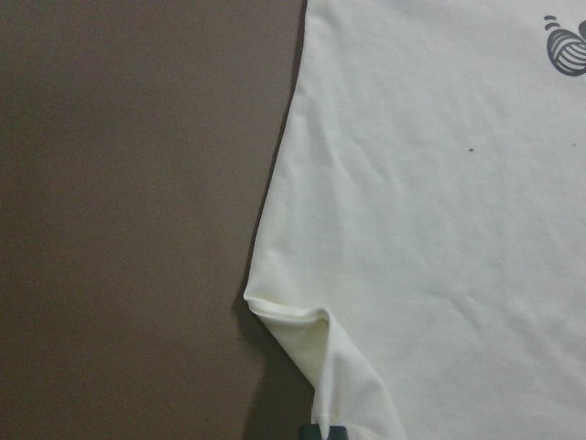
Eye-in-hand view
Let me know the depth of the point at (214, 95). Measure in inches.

7.9 inches.

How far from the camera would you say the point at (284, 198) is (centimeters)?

19.5 centimeters.

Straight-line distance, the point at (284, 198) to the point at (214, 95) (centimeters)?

5.9 centimeters.

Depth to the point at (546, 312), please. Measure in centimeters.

21.0 centimeters.

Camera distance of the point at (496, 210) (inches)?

8.6 inches.

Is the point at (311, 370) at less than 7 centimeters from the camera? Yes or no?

No.

